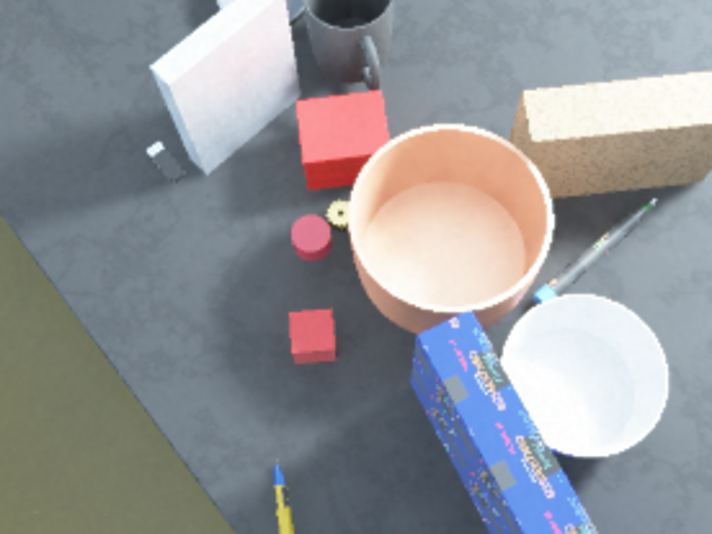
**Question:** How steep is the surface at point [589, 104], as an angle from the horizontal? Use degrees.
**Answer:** 0 degrees.

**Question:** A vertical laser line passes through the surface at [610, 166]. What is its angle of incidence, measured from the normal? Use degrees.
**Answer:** 90 degrees.

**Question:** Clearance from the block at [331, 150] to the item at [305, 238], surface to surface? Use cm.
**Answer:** 3.4 cm.

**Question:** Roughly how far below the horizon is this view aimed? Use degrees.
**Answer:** 69 degrees.

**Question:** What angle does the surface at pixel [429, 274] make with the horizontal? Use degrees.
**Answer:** 0 degrees.

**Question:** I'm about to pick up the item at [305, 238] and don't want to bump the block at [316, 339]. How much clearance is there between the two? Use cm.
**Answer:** 5.7 cm.

